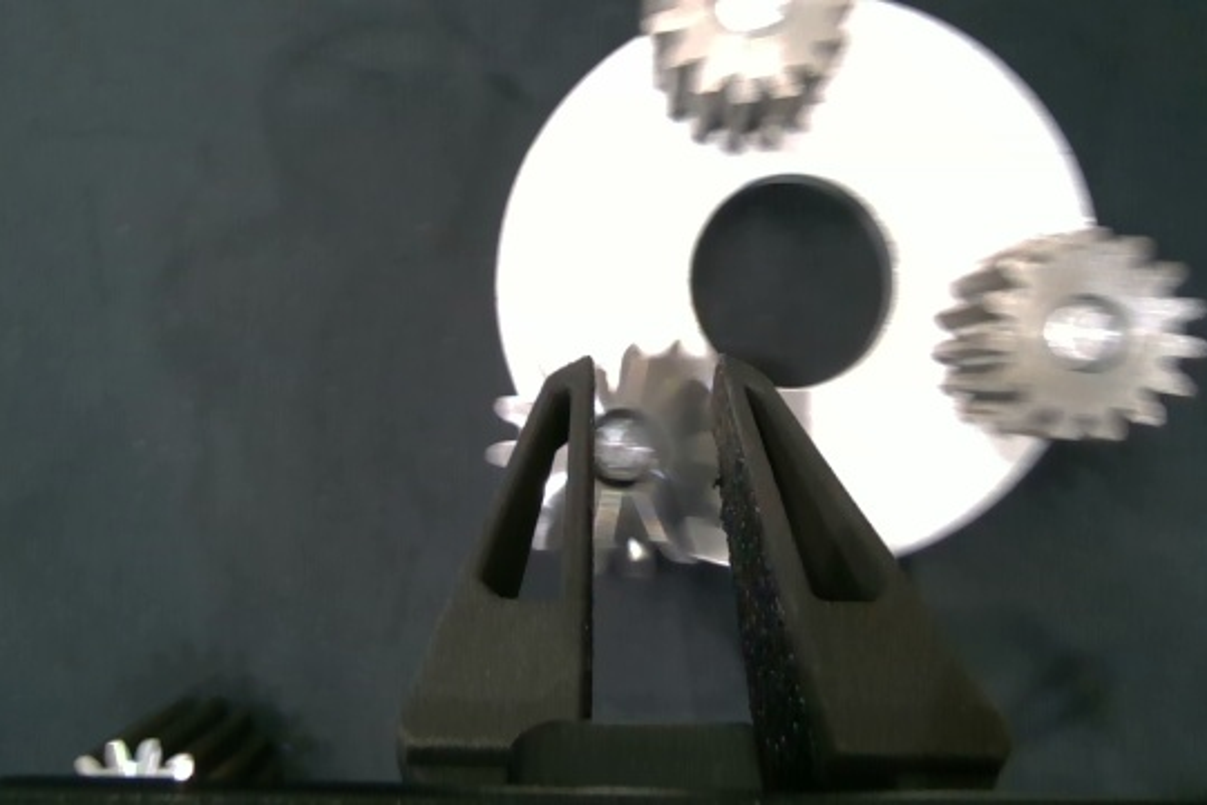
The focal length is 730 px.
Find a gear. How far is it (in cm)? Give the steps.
Pixel: (1065, 349)
Opposite edges: (1069, 437), (1077, 234)
Size in pixels = √((1077 - 1069)² + (437 - 234)²) = 203 px
Actual size ≈ 4.1 cm
Depth = focal length · actual size / size in pixels = 730 · 4.1 / 203 = 14.7 cm
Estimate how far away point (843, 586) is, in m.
0.084
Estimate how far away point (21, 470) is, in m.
0.195
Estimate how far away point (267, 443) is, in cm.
19.0
